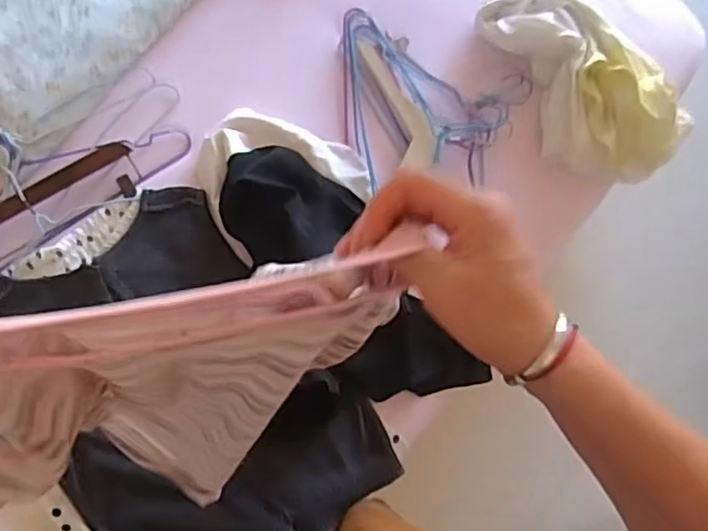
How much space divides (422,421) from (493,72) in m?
0.522

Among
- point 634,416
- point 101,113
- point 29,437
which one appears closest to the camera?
point 634,416

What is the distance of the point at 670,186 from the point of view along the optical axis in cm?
162.7

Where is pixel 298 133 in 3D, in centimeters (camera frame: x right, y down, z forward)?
(-8.3, -17.8, 93.3)

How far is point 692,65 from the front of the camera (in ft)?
3.915

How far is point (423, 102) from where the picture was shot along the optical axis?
99.3 cm

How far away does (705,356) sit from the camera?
5.213ft

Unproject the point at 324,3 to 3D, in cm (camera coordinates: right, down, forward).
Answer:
(-5.4, -38.9, 105.6)

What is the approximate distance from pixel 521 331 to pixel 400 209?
0.087m

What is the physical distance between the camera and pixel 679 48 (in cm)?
116.0

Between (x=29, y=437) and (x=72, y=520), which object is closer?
(x=29, y=437)

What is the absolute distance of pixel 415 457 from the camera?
1.560 meters

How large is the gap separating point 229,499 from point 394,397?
0.861 feet

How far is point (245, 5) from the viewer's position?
1.003m

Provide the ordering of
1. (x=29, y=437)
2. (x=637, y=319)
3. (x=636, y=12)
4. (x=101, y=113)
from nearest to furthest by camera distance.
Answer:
(x=29, y=437), (x=101, y=113), (x=636, y=12), (x=637, y=319)

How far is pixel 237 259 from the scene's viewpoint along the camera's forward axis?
0.893 meters

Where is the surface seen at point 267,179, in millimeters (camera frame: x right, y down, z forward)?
(-117, -108, 856)

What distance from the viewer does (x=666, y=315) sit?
1.637 meters

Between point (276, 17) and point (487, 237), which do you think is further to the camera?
point (276, 17)

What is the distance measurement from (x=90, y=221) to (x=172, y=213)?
0.362ft

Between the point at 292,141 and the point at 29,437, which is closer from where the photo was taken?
the point at 29,437

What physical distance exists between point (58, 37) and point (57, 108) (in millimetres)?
96

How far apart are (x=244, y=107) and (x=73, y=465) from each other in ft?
1.766
